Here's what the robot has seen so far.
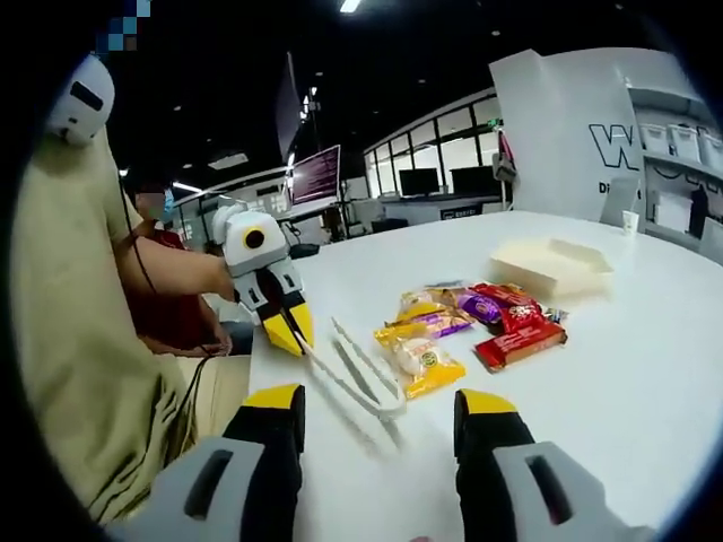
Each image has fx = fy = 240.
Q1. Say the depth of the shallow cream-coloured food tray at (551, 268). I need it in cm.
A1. 31.2

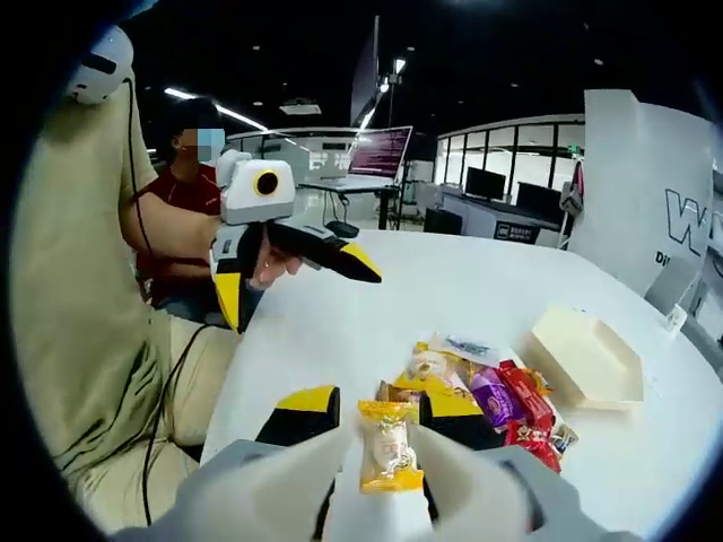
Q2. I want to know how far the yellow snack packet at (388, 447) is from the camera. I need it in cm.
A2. 13.2

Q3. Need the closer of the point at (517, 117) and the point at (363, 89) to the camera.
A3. point at (363, 89)

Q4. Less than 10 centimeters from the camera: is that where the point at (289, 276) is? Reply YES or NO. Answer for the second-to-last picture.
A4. NO

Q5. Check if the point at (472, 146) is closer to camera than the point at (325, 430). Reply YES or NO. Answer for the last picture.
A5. NO

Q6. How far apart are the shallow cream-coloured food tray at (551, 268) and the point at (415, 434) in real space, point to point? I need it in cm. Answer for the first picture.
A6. 34.4

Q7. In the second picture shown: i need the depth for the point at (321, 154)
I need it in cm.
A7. 462.3

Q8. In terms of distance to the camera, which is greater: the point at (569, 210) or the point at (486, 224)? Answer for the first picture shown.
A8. point at (569, 210)

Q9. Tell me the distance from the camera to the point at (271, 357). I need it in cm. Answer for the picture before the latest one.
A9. 22.6

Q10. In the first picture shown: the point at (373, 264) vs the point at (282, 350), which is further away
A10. point at (373, 264)

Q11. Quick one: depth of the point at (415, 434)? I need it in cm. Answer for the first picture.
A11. 12.6

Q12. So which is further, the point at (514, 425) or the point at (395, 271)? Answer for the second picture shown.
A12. point at (395, 271)

